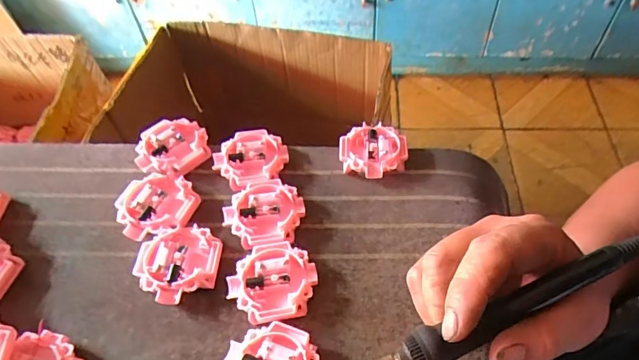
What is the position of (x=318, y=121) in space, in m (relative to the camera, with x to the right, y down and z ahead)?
(0.002, -0.114, 0.892)

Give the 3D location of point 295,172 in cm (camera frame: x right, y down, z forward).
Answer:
(-1.8, -0.5, 35.7)

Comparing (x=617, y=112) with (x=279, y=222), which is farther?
(x=617, y=112)

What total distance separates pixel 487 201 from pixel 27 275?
333 millimetres

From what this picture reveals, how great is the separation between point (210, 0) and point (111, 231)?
107.2 centimetres

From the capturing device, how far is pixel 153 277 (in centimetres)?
29.6

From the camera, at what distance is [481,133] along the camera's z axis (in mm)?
1263

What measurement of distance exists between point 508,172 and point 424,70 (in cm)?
43.3

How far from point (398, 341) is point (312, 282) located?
0.065 metres

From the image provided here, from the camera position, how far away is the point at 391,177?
342mm

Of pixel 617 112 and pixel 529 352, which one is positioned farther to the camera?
pixel 617 112

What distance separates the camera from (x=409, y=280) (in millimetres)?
234

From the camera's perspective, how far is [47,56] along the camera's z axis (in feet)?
2.687

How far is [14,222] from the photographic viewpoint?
1.162 feet

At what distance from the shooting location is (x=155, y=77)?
88.4 cm

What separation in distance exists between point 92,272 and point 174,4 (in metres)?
1.136

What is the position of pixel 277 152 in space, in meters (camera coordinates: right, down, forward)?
(-0.031, -0.021, 0.361)

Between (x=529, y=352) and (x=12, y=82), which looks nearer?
(x=529, y=352)

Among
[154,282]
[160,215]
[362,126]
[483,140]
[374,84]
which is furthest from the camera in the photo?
[483,140]

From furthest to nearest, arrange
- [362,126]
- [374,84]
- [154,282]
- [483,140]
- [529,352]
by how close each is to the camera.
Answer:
[483,140]
[374,84]
[362,126]
[154,282]
[529,352]

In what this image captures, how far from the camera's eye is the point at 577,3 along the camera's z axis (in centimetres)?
122.8

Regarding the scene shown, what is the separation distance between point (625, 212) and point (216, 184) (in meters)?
0.307

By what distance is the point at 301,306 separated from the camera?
28.0 centimetres
